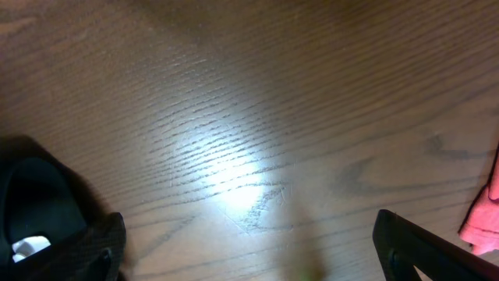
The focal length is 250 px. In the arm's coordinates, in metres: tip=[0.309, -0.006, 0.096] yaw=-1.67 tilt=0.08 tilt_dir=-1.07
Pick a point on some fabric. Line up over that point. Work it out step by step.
Fabric: pixel (479, 232)
Going straight down, the gripper lands at: (238, 132)
Error right in the image ≈ 0.232 m
Error up in the image ≈ -0.107 m
Image right, in the arm's axes = (cos(yaw), sin(yaw)) = (cos(-1.67), sin(-1.67)) = (-0.099, -0.995)
Image up, in the arm's axes = (-sin(yaw), cos(yaw)) = (0.995, -0.099)
Move = error right × image right + error up × image up = 0.232 × (-0.099, -0.995) + (-0.107) × (0.995, -0.099) = (-0.129, -0.220) m
New position = tip + move = (0.309, -0.006) + (-0.129, -0.220) = (0.180, -0.226) m
Distance to move = √((-0.129)² + (-0.220)²) = 0.255 m
Lined up before the move (within 0.02 m)? 0.255 ≥ 0.02, so no
